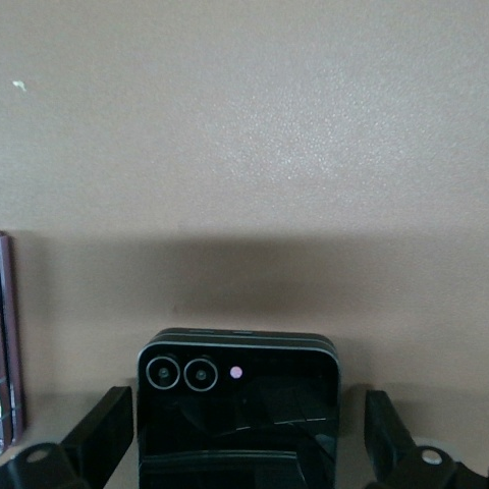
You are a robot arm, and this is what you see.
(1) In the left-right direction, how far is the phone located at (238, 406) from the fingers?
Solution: 0.002m left
